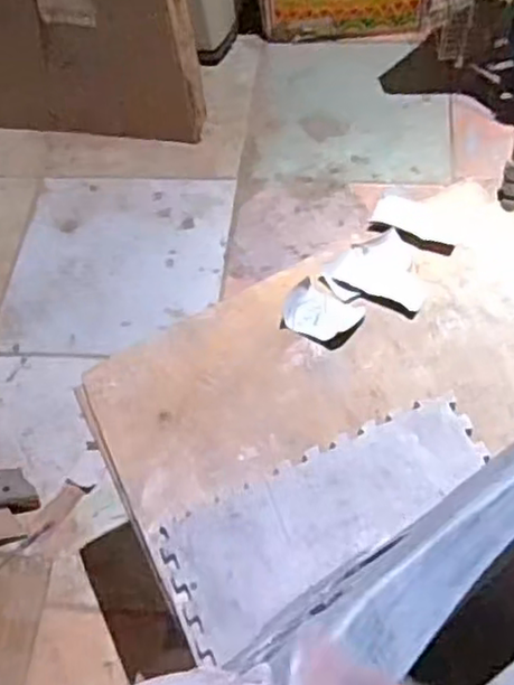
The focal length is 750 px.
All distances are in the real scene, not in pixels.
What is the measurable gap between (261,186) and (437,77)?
0.447 m

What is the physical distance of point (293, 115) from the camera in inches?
59.27

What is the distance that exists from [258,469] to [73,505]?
51.5 cm

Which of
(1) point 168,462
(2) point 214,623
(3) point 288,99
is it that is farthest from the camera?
(3) point 288,99

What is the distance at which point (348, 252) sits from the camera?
2.663 feet

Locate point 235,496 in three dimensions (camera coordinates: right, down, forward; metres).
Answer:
(-0.020, 0.145, 0.710)

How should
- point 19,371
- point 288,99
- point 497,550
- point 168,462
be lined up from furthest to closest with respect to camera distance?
point 288,99 → point 19,371 → point 168,462 → point 497,550

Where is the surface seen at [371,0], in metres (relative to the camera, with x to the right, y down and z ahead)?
(0.229, -0.684, 1.500)

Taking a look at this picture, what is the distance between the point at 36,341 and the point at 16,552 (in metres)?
0.367

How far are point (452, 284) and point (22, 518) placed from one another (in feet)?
2.373

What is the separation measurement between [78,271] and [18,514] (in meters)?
0.454

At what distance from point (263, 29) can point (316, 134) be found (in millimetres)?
287

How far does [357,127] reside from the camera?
1484 mm

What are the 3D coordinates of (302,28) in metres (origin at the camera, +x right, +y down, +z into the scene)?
(0.096, -0.657, 1.573)

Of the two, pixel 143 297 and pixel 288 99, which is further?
pixel 288 99

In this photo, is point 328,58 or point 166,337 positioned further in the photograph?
point 328,58

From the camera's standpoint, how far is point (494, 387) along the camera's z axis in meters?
0.737

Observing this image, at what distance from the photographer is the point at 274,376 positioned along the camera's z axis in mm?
774

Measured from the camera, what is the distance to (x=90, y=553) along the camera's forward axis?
111.2cm

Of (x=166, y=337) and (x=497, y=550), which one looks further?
(x=166, y=337)

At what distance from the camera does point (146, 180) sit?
1.449 meters

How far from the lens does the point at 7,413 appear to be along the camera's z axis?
1239mm

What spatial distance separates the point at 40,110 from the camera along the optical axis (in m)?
1.545
